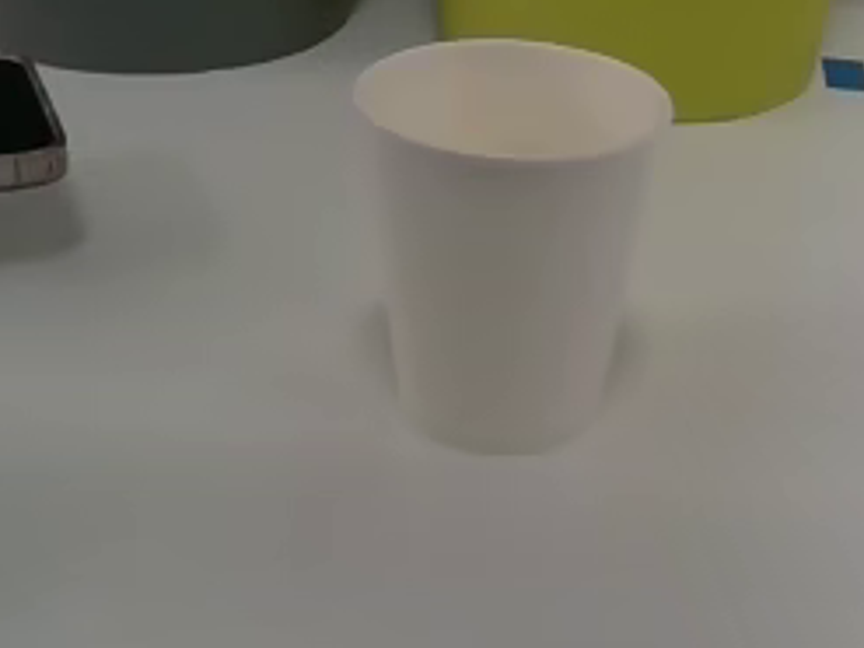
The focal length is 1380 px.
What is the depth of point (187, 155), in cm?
46.7
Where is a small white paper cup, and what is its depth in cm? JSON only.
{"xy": [505, 243], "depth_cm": 29.1}
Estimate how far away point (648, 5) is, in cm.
49.9
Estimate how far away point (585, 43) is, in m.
0.510
